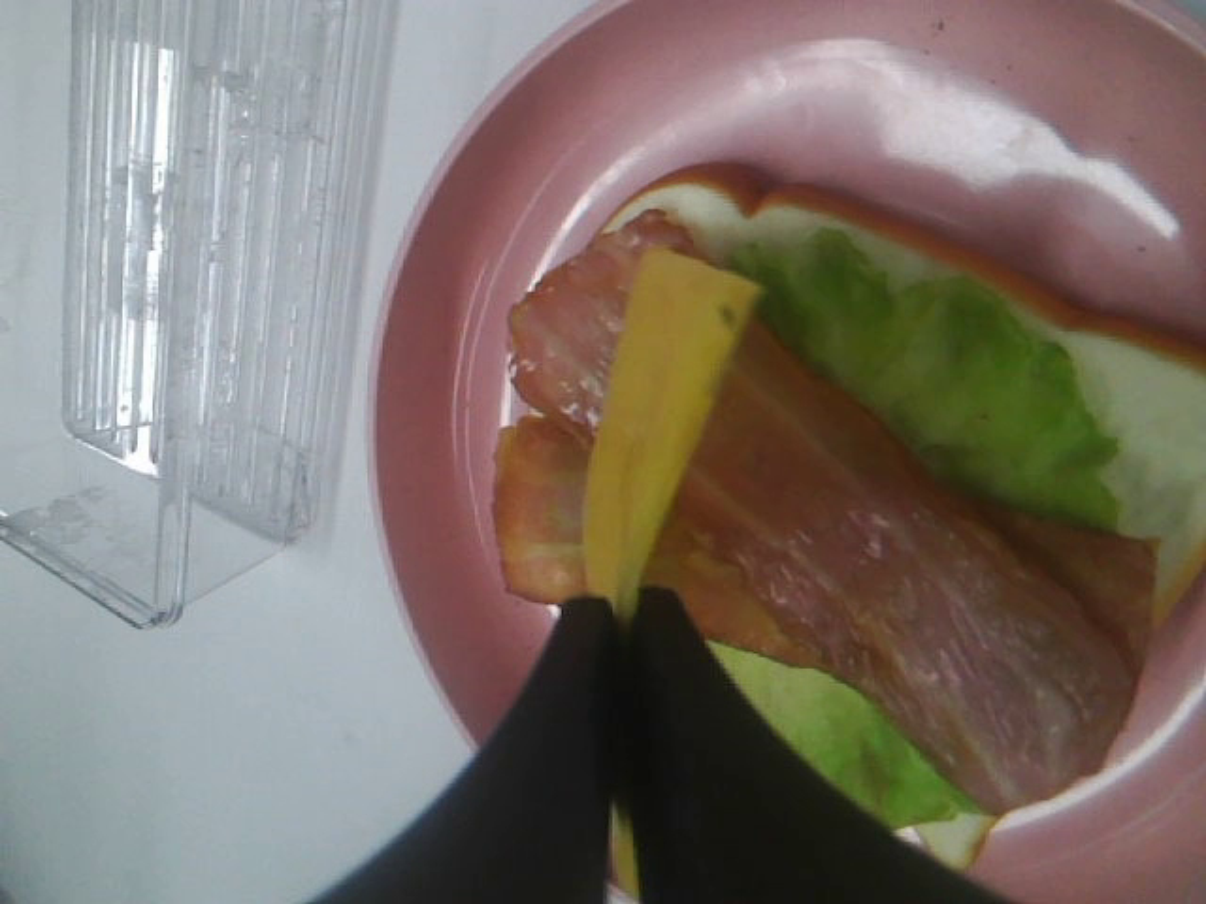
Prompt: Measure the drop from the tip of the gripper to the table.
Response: 0.10m

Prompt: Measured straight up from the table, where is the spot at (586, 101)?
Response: 0.02m

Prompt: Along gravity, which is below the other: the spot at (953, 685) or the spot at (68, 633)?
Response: the spot at (68, 633)

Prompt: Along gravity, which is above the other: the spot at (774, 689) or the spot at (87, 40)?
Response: the spot at (774, 689)

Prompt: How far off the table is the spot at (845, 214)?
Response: 0.02m

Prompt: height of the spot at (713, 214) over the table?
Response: 0.02m

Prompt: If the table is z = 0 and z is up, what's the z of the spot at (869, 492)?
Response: 0.03m

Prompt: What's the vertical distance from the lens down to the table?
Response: 0.20m

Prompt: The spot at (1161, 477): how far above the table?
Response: 0.02m

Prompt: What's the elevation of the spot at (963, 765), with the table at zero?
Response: 0.03m

